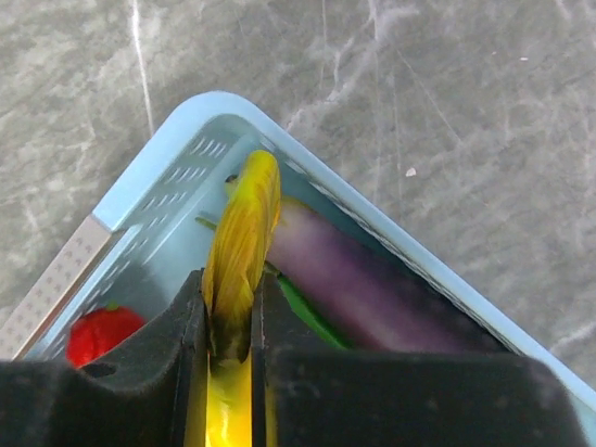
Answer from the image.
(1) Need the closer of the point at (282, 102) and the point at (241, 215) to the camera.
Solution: the point at (241, 215)
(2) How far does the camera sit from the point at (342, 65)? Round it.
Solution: approximately 24 centimetres
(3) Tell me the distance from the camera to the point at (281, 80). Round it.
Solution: approximately 24 centimetres
